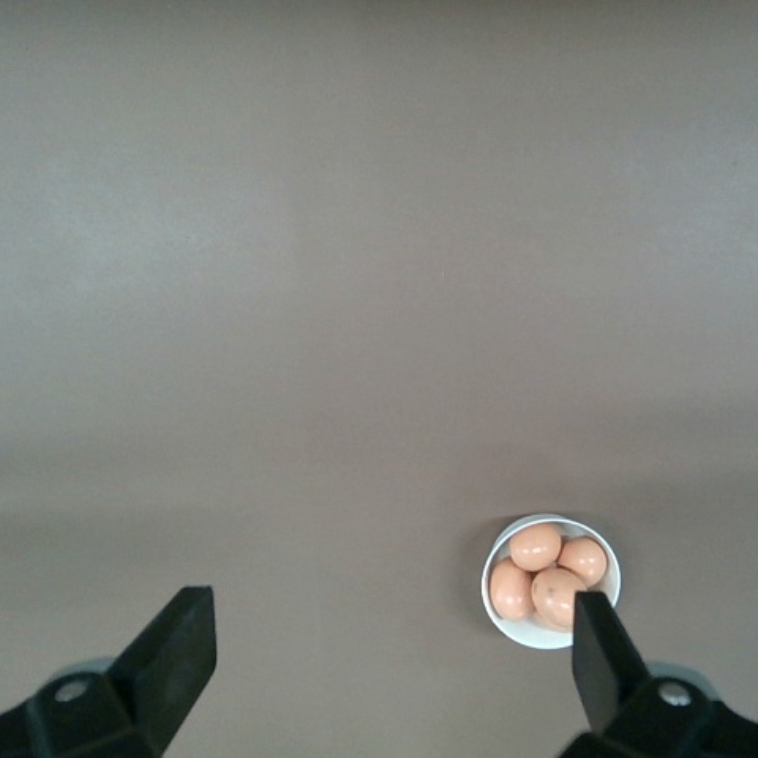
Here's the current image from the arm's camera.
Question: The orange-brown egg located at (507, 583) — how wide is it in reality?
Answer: 3.3 centimeters

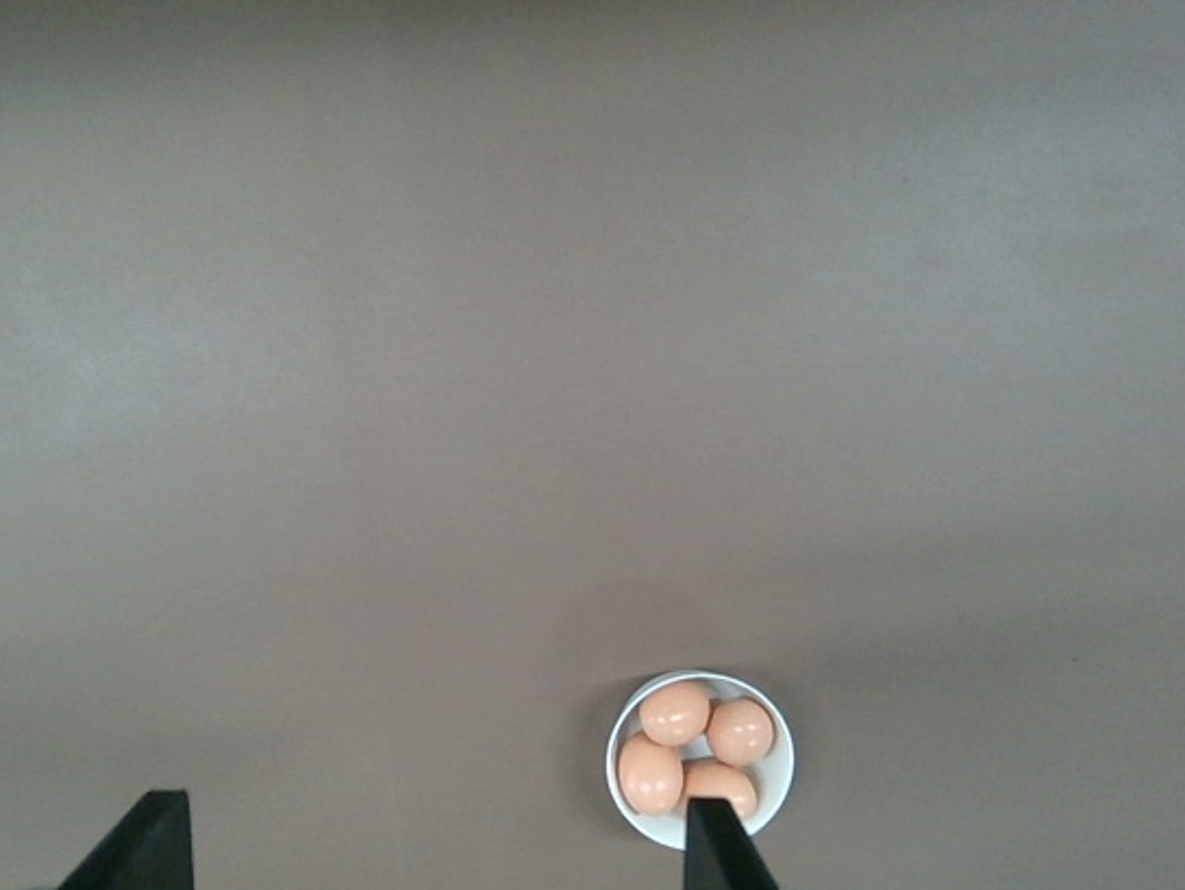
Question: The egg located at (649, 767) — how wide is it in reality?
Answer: 4.1 centimeters

